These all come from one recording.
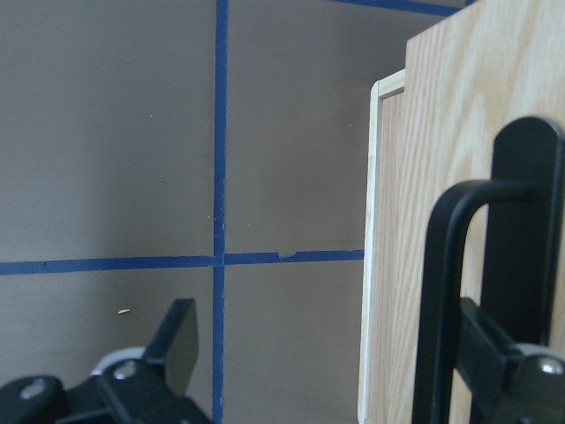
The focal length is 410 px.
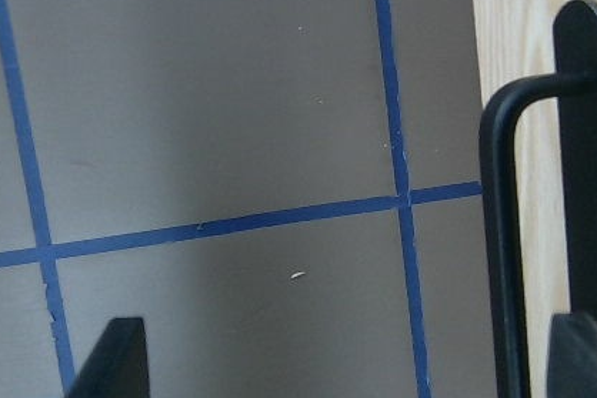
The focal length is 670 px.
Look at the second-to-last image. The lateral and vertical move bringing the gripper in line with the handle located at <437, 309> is 3.8cm to the right and 1.1cm up.
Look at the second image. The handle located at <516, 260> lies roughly 6.4cm from the fingertips.
